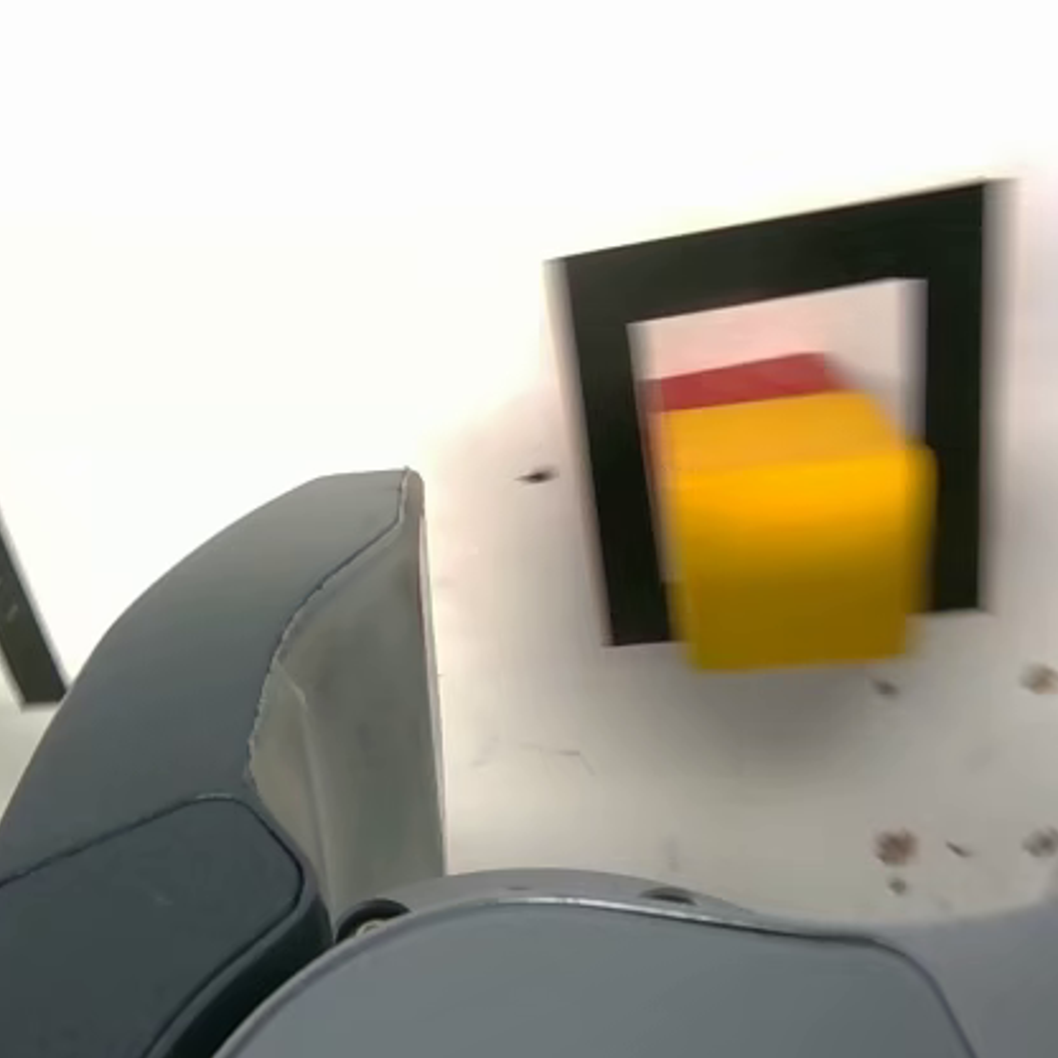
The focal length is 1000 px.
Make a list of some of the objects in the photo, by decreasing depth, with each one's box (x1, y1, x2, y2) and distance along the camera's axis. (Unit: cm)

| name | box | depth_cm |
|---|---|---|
| red block | [649, 354, 844, 412] | 23.1 |
| black strip | [560, 183, 1000, 646] | 22.0 |
| yellow cube | [654, 392, 933, 671] | 16.7 |

